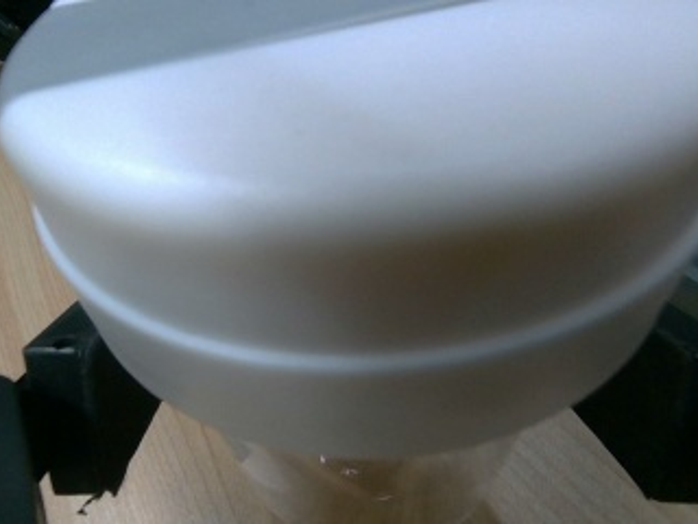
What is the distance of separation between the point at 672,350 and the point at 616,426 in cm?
1.8

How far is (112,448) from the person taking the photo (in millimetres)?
70

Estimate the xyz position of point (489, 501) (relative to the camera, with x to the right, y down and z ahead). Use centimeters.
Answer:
(3.0, 5.2, 10.6)

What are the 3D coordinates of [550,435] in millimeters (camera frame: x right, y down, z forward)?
(55, 47, 134)

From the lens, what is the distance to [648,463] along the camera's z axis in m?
0.074

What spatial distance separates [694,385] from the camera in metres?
0.068

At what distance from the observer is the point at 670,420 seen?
70mm

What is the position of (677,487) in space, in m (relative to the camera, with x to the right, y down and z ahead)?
(0.047, 0.033, 0.072)

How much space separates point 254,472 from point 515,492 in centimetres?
6.4

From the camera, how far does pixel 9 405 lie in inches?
2.24

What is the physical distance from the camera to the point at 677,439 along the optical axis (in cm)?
7.0

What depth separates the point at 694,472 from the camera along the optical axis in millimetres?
72

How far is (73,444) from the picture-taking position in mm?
66

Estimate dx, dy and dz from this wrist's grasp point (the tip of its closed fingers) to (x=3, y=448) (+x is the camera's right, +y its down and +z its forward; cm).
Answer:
(-3.9, 1.5, -6.2)

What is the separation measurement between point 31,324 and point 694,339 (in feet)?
0.629

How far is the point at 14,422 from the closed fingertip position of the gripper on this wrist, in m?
0.072

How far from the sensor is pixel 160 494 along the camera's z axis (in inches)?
4.90

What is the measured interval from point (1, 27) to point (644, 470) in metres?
0.325

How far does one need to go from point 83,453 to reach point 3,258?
167 mm

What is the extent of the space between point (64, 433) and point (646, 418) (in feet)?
0.282
